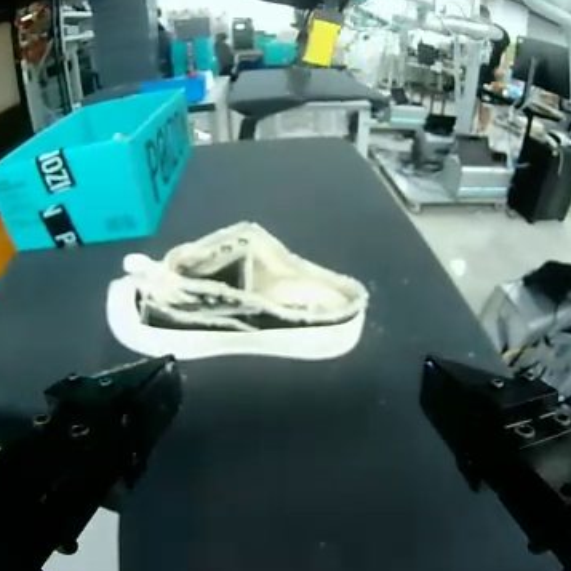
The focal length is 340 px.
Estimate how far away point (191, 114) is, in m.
1.39
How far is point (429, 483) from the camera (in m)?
0.20
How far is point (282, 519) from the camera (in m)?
0.19
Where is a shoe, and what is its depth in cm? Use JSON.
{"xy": [231, 291], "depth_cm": 26.7}
